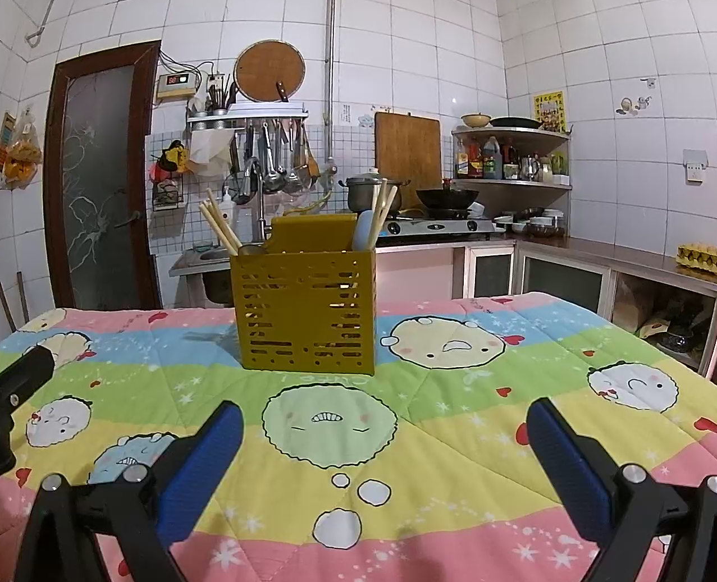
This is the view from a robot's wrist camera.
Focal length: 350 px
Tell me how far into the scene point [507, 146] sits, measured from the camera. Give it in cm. About 186.1 cm.
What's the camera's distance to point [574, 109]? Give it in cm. About 159.1 cm.
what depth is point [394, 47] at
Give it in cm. About 169.0 cm.
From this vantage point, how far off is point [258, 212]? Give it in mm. About 1592 mm.
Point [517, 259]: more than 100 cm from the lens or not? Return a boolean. True
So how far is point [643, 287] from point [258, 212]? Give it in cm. About 178.3 cm.
